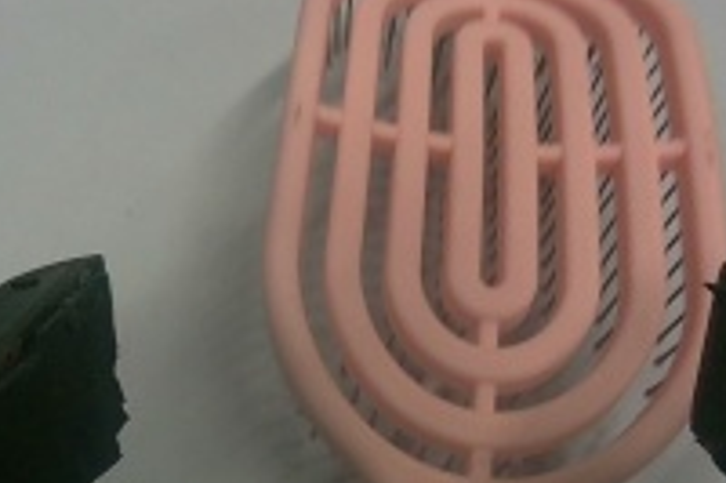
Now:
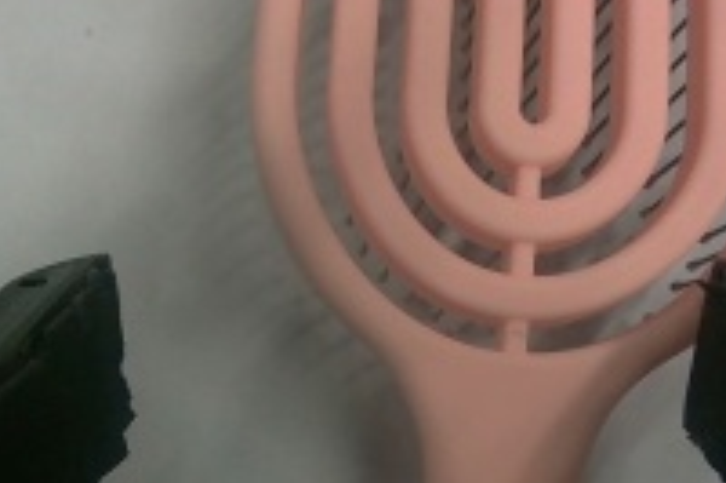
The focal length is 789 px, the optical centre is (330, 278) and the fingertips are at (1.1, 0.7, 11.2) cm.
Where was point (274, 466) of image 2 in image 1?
out of view
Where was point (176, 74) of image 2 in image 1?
[198, 248]
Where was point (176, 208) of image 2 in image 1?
[190, 356]
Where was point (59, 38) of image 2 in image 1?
[103, 214]
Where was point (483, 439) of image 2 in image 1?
out of view
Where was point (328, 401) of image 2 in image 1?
out of view
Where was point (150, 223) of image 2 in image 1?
[168, 367]
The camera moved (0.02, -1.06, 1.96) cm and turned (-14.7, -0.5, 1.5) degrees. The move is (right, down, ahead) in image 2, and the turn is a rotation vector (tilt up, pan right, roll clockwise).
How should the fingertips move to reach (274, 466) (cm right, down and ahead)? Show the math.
Same point in image 1: out of view, so can't triangulate
Depth by eye ≈ 12.3 cm
Right of the camera = (x − centre x) × depth / focal length = (274 − 330) × 12.3 / 789 = -0.9 cm
Down from the camera = (y − centre y) × depth / focal length = (466 − 278) × 12.3 / 789 = 2.9 cm
Offset = (right, down, depth) − fingertips = (-0.9, 2.9, 12.3) − (1.1, 0.7, 11.2) = (-2.0, 2.2, 1.1) cm
Between the fingers? no
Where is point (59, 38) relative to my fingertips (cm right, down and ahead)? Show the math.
Same point in image 1: (103, 214)
Lens distortion: small
Without the rotation = (103, 214) rotated by (14.7, 0.5, -1.5) degrees = (94, 8)
Shift in x = 94 − 59 = 35 px
Pixels from centre = 94 − 330 = -236 px
Depth = (focal length × move right − pixels from centre × move ahead) / shift = (789 × 0.02 − (-236) × 1.96) / 35 = (15.78 − (-462.56)) / 35 = 478.34 / 35 = 13.7 cm
Right of the camera = (x − centre x) × depth / focal length = (59 − 330) × 13.7 / 789 = -4.7 cm
Down from the camera = (y − centre y) × depth / focal length = (38 − 278) × 13.7 / 789 = -4.2 cm
Offset = (right, down, depth) − fingertips = (-4.7, -4.2, 13.7) − (1.1, 0.7, 11.2) = (-5.8, -4.9, 2.5) cm
Between the fingers? no
